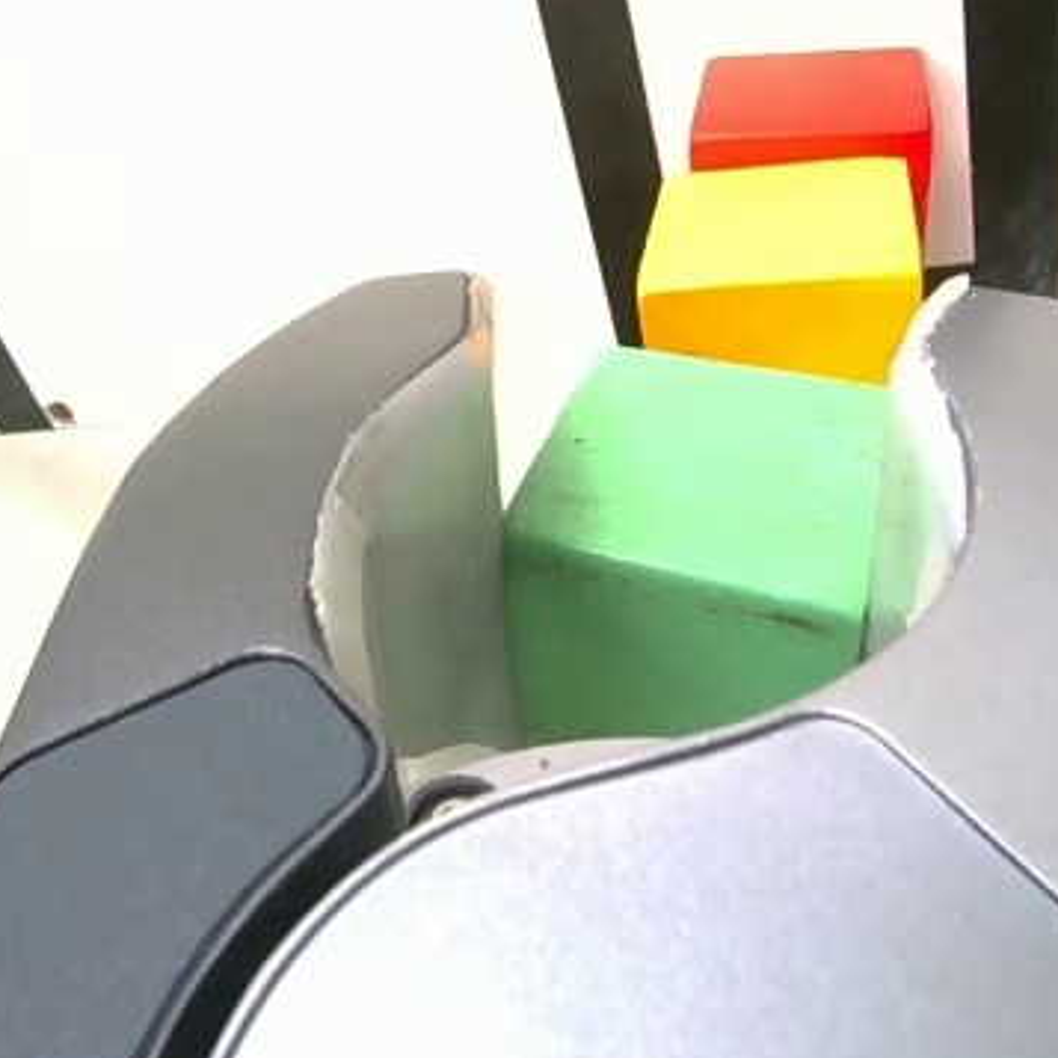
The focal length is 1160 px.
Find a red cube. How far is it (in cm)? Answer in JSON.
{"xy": [831, 102], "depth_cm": 20.3}
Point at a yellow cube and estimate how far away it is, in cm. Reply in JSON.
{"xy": [783, 265], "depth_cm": 16.8}
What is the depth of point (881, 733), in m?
0.061
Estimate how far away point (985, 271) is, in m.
0.242
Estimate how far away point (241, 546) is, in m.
0.082
